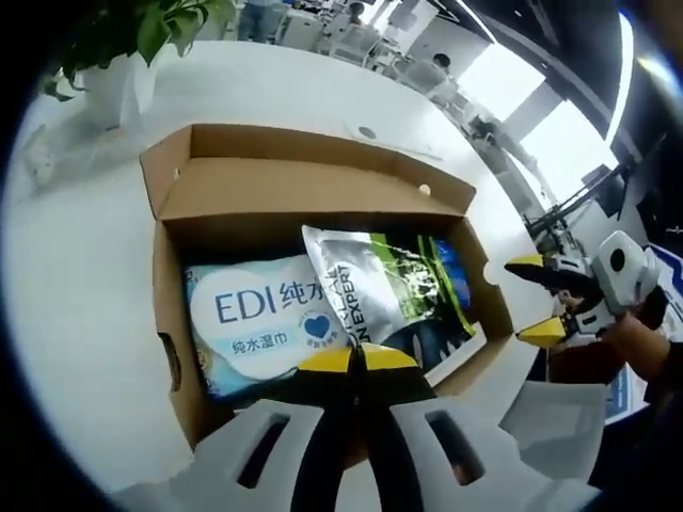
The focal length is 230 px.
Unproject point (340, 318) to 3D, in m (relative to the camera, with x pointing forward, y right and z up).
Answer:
(0.127, -0.006, -0.041)

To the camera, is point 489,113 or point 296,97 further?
point 489,113

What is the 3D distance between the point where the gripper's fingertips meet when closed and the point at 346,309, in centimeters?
1.5

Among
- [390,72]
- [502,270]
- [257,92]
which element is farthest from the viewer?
[390,72]

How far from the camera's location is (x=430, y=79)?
2.122 m

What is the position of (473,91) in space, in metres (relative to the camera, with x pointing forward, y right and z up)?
(3.666, 2.788, 3.567)

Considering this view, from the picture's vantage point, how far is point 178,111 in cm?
23.2

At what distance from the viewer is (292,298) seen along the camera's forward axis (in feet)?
0.447

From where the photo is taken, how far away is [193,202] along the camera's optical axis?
116mm

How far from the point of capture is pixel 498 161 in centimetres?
344.5

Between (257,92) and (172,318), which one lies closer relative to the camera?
(172,318)

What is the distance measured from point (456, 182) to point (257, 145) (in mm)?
246

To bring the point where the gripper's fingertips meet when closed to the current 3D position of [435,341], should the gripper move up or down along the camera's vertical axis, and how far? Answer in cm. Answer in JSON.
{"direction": "down", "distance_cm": 2.3}

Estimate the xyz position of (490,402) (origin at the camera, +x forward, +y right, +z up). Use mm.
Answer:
(243, 220, -244)

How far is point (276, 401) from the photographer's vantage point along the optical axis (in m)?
0.059

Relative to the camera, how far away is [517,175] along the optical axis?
1713 millimetres

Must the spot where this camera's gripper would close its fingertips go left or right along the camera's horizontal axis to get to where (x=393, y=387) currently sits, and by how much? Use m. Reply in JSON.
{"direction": "right", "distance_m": 0.017}

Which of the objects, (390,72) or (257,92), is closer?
(257,92)

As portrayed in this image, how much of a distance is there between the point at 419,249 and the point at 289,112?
1.078 ft

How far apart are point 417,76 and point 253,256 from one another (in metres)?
3.024

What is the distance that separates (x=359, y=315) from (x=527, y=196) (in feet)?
7.882

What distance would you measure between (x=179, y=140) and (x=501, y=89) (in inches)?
224.20

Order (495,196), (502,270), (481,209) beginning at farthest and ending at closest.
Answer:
1. (495,196)
2. (481,209)
3. (502,270)

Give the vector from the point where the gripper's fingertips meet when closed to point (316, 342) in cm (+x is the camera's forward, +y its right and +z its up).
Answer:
(0.4, -1.8, -0.7)

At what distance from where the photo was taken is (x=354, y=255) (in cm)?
14.7

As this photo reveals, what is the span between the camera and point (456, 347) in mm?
172

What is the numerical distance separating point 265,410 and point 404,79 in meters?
3.074
